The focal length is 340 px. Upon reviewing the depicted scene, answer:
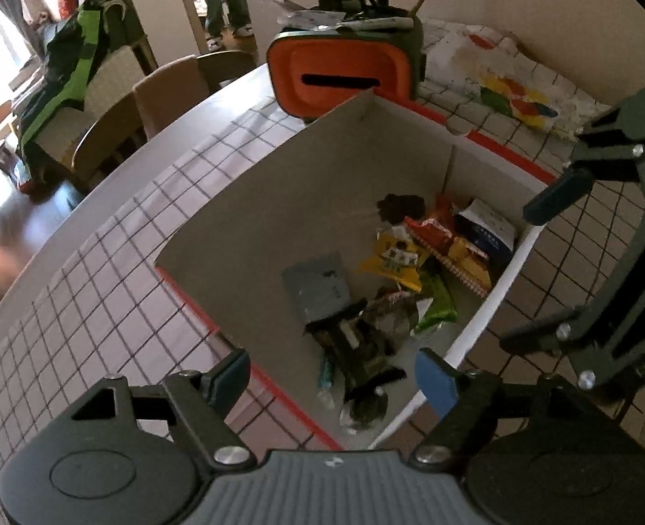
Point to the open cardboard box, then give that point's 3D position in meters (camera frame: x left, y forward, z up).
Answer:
(255, 224), at (0.063, 0.317, 0.036)

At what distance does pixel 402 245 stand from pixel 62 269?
18.26 inches

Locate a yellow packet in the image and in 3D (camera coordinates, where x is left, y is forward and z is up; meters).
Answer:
(394, 256), at (-0.062, 0.293, 0.005)

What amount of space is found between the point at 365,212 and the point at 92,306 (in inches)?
13.92

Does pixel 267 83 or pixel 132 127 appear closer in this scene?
pixel 267 83

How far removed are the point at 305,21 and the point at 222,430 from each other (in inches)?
18.07

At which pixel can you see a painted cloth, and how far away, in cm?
[510, 83], 45.9 cm

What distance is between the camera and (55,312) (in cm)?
35.9

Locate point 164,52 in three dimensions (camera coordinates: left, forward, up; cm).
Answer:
(94.1, 158.9, 124.2)

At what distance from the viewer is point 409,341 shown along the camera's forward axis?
0.287 metres

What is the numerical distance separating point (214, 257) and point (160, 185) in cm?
22.8

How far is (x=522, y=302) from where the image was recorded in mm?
301

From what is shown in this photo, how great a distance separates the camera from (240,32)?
99.03 inches

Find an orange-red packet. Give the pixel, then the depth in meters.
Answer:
(446, 243), 0.282 meters

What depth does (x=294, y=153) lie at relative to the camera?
305 mm

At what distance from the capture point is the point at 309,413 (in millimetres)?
270

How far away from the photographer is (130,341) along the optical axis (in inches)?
12.93

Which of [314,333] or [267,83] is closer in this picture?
[314,333]

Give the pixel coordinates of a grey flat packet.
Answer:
(321, 286)

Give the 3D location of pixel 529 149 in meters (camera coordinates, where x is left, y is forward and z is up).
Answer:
(-0.292, 0.402, 0.162)

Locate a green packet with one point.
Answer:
[437, 304]

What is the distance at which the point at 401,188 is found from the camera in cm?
37.8

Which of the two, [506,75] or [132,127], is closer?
[506,75]
